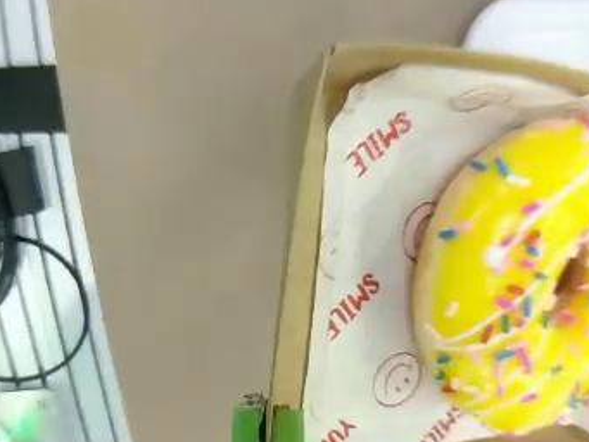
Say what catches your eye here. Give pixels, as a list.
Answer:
- yellow sprinkled donut (544, 287)

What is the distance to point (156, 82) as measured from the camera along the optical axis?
36.5 centimetres

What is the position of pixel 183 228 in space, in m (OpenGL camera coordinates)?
(-0.068, -0.004, -0.383)

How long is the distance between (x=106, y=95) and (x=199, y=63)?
0.06 metres

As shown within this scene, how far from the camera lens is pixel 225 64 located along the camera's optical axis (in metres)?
0.36

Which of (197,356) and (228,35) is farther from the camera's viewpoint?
(197,356)

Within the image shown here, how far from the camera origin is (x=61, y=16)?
0.35 m

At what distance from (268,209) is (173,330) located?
0.10 m

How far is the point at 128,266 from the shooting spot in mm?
387

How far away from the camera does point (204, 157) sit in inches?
14.75

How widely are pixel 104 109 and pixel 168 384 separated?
0.18 metres

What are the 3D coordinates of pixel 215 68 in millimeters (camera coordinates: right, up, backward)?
(-46, 92, -364)

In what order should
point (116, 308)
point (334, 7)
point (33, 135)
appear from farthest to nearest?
point (33, 135), point (116, 308), point (334, 7)

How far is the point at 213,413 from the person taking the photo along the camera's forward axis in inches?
16.05

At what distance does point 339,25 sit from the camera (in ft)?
1.19

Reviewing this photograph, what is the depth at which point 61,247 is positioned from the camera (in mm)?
527

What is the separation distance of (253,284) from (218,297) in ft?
0.08

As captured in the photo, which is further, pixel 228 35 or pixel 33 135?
pixel 33 135
